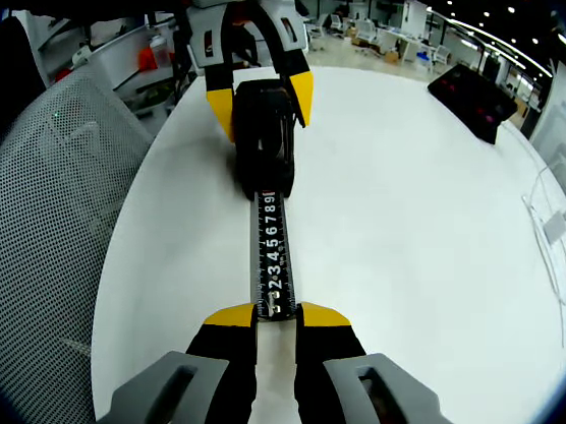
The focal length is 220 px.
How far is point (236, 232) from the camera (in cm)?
16.3
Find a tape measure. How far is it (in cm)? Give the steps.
Position in the image: (273, 274)
Endpoints: (256, 257), (290, 253)
Apparent size = √((290 - 256)² + (257 - 253)²) = 34 px
Real size ≈ 2.2 cm
Distance = focal length · real size / apparent size = 220 · 2.2 / 34 = 14.2 cm
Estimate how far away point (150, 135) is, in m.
0.28
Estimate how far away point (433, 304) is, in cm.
11.7
